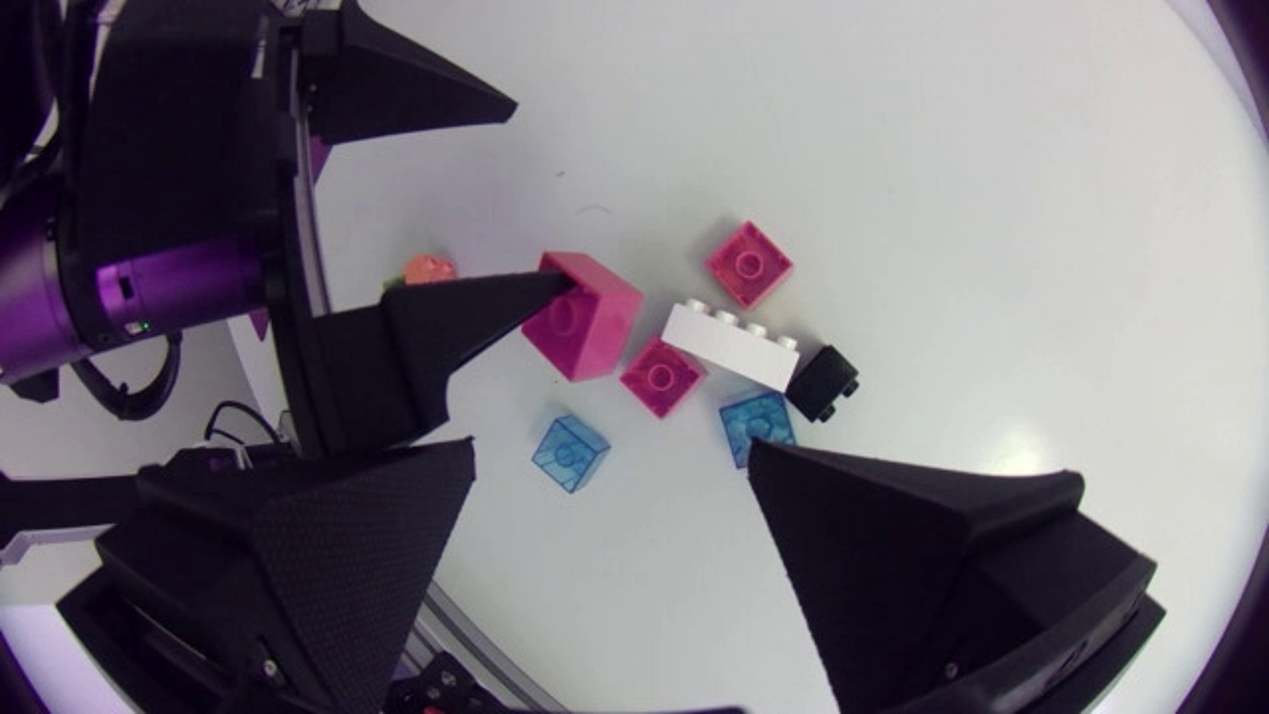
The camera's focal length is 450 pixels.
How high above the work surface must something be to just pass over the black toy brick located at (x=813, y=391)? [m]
0.031
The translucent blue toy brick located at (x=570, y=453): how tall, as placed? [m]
0.023
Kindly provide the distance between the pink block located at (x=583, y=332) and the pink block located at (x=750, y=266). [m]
0.108
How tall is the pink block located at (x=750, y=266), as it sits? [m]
0.023
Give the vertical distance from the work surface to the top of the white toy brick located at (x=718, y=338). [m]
0.030
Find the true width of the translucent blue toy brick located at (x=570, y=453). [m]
0.033
